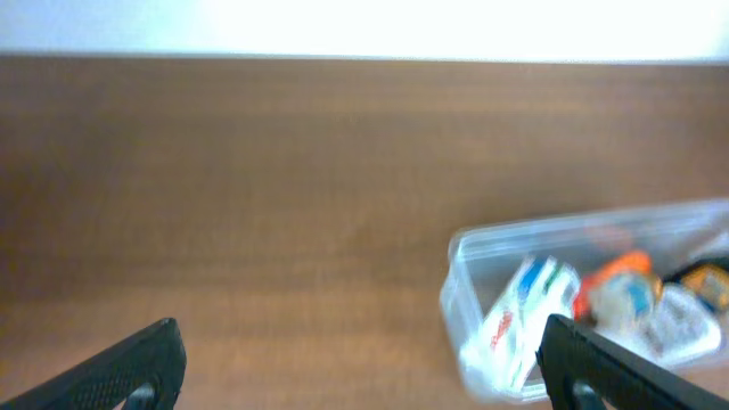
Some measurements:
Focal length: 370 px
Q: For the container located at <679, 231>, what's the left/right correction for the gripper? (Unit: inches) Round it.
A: 13 right
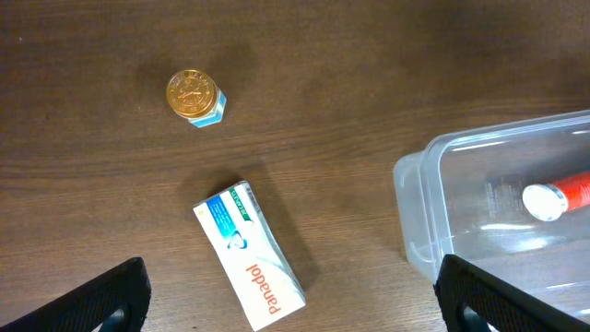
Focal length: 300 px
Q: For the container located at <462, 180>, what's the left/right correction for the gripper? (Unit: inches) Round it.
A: 7 right
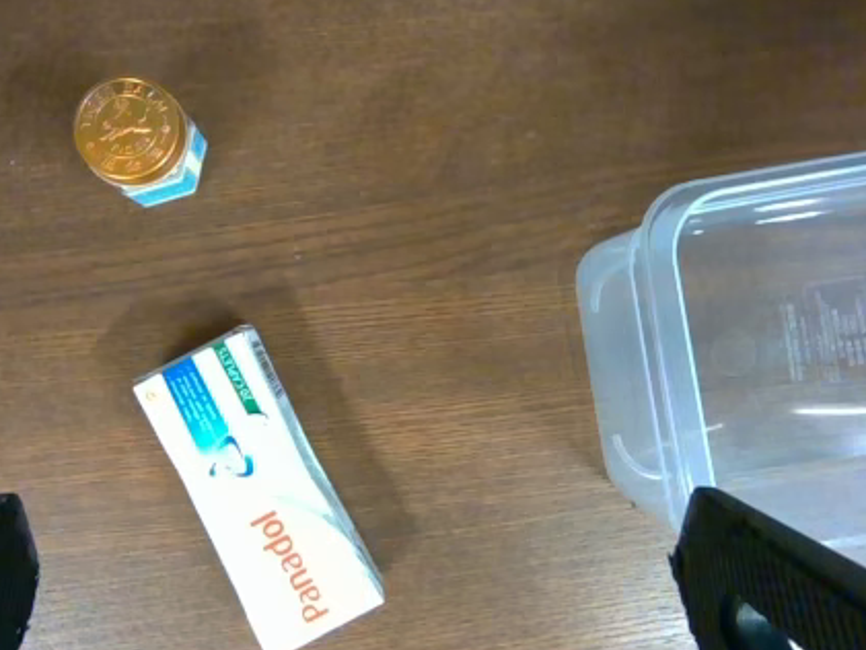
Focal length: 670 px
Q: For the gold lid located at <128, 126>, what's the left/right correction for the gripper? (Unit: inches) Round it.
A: 3 left
